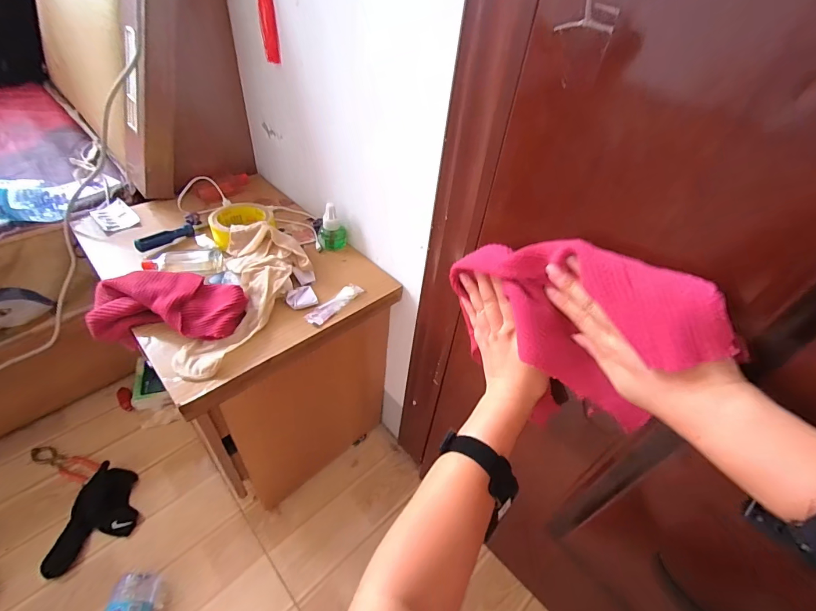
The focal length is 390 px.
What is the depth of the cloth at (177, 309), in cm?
51.8
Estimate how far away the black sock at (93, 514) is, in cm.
74.1
